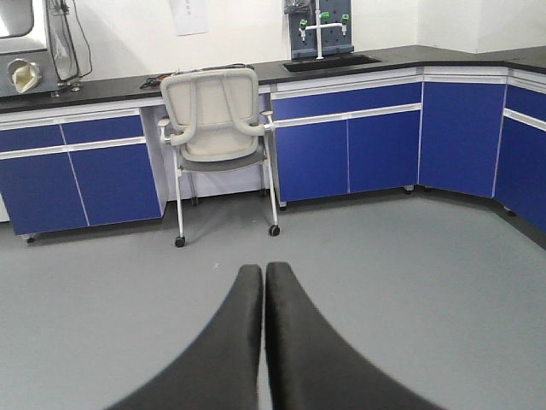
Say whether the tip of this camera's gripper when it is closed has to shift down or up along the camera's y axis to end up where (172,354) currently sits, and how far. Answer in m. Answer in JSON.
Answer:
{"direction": "down", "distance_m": 0.542}

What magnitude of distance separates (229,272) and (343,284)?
1.626ft

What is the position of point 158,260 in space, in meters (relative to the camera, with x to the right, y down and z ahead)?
(-0.507, 0.355, 2.005)

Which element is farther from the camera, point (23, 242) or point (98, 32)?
point (98, 32)

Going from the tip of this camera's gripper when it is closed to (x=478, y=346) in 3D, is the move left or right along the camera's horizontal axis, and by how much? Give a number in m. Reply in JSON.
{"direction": "right", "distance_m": 0.674}

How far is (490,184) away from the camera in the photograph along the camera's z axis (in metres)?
2.108

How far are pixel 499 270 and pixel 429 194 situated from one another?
72.6cm

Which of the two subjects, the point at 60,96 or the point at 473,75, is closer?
the point at 473,75

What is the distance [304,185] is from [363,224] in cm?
37.7

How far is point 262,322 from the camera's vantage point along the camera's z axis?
9.4cm

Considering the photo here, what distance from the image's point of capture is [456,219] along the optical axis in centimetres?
206.7

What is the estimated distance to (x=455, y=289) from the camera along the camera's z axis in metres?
1.595

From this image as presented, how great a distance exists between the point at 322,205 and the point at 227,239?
0.601 m

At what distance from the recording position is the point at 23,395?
4.388 ft

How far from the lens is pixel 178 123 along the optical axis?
1927mm

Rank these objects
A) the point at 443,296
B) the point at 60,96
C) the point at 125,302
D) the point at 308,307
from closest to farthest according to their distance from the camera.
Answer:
the point at 308,307
the point at 443,296
the point at 125,302
the point at 60,96

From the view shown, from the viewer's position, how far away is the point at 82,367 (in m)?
1.419

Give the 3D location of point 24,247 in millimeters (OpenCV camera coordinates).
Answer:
(-1291, 332, 2269)

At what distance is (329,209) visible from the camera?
7.594 feet

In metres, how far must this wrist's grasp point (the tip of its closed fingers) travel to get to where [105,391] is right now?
1.432

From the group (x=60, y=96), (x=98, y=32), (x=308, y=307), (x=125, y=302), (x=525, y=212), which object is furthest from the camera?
(x=98, y=32)

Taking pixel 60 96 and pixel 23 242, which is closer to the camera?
pixel 60 96

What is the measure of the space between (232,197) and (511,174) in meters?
1.490

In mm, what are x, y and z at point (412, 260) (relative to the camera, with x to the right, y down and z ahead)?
(628, 320, 1790)

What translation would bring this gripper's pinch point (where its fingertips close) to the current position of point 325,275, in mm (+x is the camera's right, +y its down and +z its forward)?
(255, 347, 1642)

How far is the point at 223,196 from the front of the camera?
8.611 ft

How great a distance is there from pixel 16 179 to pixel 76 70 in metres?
0.702
